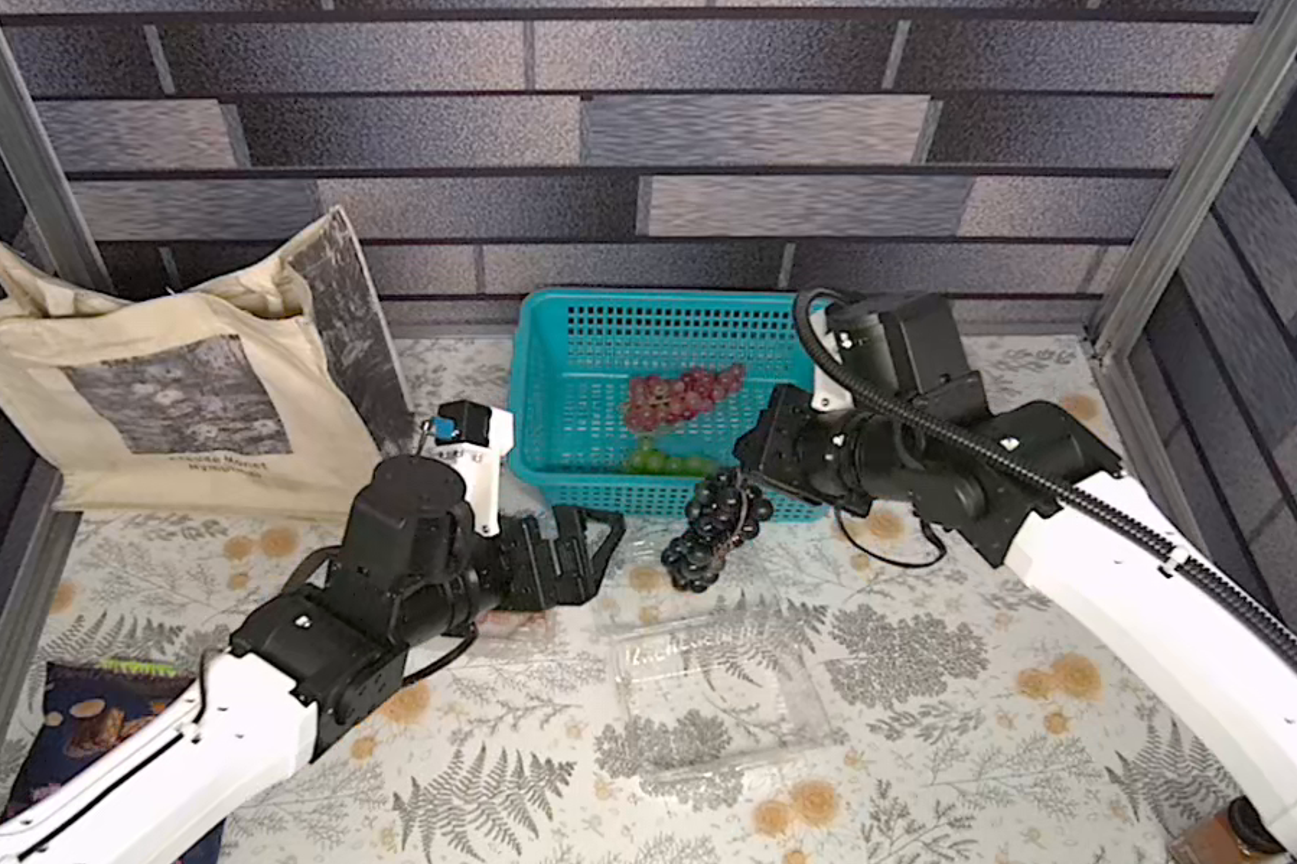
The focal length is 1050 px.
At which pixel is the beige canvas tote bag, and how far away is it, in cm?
(276, 387), 94.9 cm
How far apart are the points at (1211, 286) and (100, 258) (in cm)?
121.5
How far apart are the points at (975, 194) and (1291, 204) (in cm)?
28.5
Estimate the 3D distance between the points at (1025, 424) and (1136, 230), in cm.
75.3
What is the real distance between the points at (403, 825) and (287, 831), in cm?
9.6
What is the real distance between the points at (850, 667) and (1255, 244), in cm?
58.1
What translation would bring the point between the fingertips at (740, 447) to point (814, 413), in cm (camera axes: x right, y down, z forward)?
3.4, -2.5, -9.4
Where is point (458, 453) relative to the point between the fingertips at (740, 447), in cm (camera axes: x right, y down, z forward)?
-20.8, 0.2, -9.1
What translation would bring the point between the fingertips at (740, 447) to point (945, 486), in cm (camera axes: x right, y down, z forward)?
6.4, 1.6, -25.2
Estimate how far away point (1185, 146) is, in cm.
108.0
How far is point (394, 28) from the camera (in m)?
0.992
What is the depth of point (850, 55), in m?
1.014
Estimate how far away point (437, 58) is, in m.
1.012
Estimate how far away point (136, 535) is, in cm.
106.2
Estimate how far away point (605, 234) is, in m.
1.176
